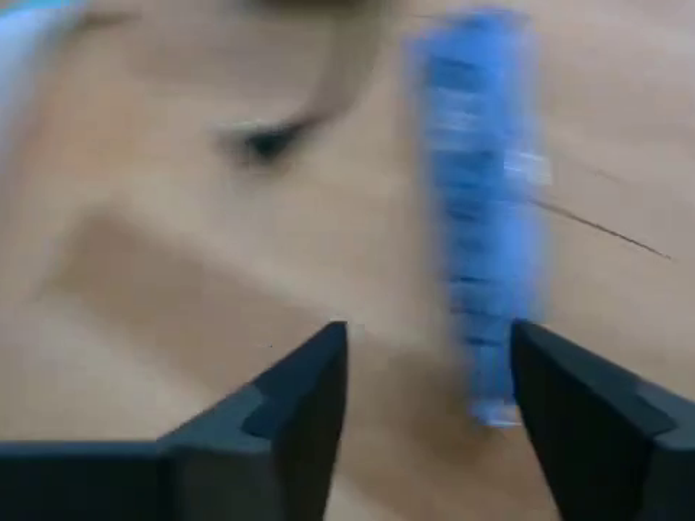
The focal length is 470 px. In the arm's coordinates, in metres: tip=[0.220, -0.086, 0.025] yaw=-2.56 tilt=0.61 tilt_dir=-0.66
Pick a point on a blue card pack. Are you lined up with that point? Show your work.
Blue card pack: at (472, 55)
Spot straight below the gripper: (450, 348)
Gap right in the image ≈ 0.012 m
Gap up in the image ≈ 0.076 m
Image right, in the arm's axes = (cos(yaw), sin(yaw)) = (cos(-2.56), sin(-2.56)) = (-0.836, -0.549)
Image up, in the arm's axes = (-sin(yaw), cos(yaw)) = (0.549, -0.836)
Move = gap right × image right + gap up × image up = 0.012 × (-0.836, -0.549) + 0.076 × (0.549, -0.836) = (0.032, -0.070) m
New position = tip + move = (0.220, -0.086) + (0.032, -0.070) = (0.252, -0.156) m
Length of the move = √(0.032² + (-0.070)²) = 0.077 m
Lined up (within 0.02 m)? 0.077 ≥ 0.02, so no
